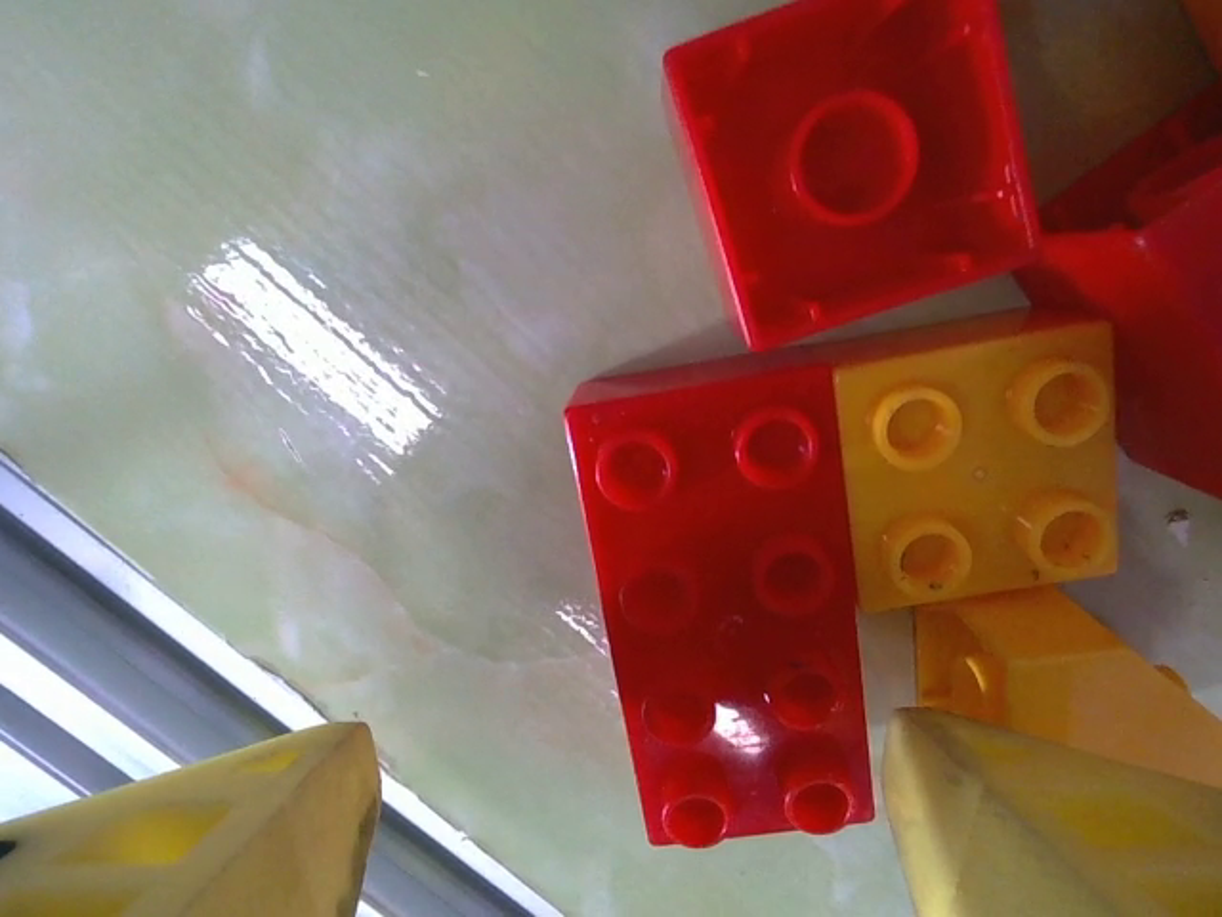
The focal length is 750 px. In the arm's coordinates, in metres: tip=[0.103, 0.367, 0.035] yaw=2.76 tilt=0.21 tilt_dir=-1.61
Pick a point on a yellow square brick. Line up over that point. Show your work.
Yellow square brick: pixel (978, 421)
Spot straight below the gripper: (632, 731)
Offset right in the picture: about 0.041 m
Offset up in the picture: about 0.040 m
Picture right, in the arm's axes = (cos(yaw), sin(yaw)) = (cos(2.76), sin(2.76)) = (-0.928, 0.372)
Picture up, in the arm's axes = (-sin(yaw), cos(yaw)) = (-0.372, -0.928)
Move = offset right * picture right + offset up * picture up = 0.041 * (-0.928, 0.372) + 0.040 * (-0.372, -0.928) = (-0.053, -0.022) m
Target = tip + move = (0.103, 0.367) + (-0.053, -0.022) = (0.050, 0.345) m
Length of the move = sqrt((-0.053)^2 + (-0.022)^2) = 0.057 m
Already lined up (within 0.02 m)? 0.057 >= 0.02, so no
